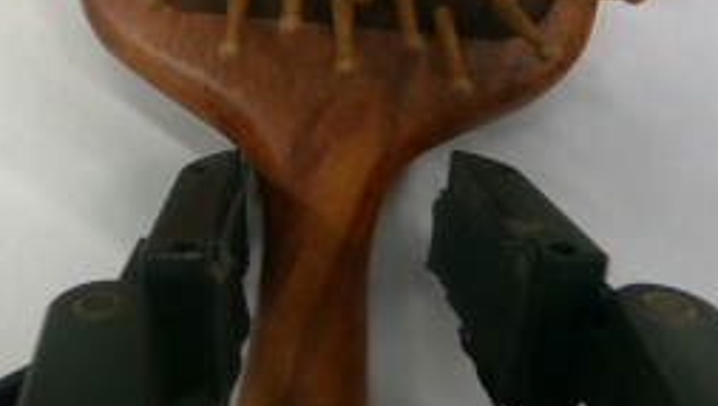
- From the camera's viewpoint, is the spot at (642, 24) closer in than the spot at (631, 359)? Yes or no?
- No.
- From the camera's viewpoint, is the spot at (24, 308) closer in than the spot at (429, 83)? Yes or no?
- No.
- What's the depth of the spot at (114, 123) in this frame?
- 0.103 m.
